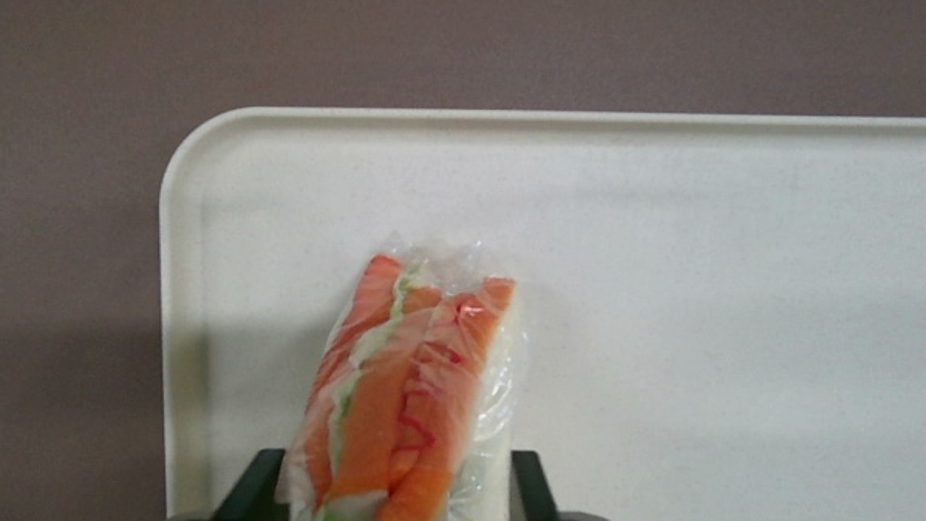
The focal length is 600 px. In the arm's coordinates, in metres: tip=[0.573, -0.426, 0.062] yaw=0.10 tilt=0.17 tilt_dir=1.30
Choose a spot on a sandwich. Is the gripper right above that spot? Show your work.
Sandwich: pixel (411, 416)
Where the gripper would land: (401, 476)
Gap right in the image ≈ 0.002 m
Gap up in the image ≈ 0.023 m
Image right, in the arm's axes = (cos(yaw), sin(yaw)) = (cos(0.10), sin(0.10)) = (0.995, 0.100)
Image up, in the arm's axes = (-sin(yaw), cos(yaw)) = (-0.100, 0.995)
Move = gap right × image right + gap up × image up = 0.002 × (0.995, 0.100) + 0.023 × (-0.100, 0.995) = (0.000, 0.023) m
Goal = tip + move = (0.573, -0.426) + (0.000, 0.023) = (0.573, -0.403) m
Distance to move = √(0.000² + 0.023²) = 0.023 m
Lined up (within 0.02 m)? 0.023 ≥ 0.02, so no
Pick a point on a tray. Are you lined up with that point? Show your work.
Tray: pixel (719, 292)
Where the gripper would land: (401, 476)
Gap right in the image ≈ 0.121 m
Gap up in the image ≈ 0.047 m
Image right, in the arm's axes = (cos(yaw), sin(yaw)) = (cos(0.10), sin(0.10)) = (0.995, 0.100)
Image up, in the arm's axes = (-sin(yaw), cos(yaw)) = (-0.100, 0.995)
Move = gap right × image right + gap up × image up = 0.121 × (0.995, 0.100) + 0.047 × (-0.100, 0.995) = (0.116, 0.059) m
Goal = tip + move = (0.573, -0.426) + (0.116, 0.059) = (0.689, -0.367) m
Distance to move = √(0.116² + 0.059²) = 0.130 m
Lined up (within 0.02 m)? 0.130 ≥ 0.02, so no
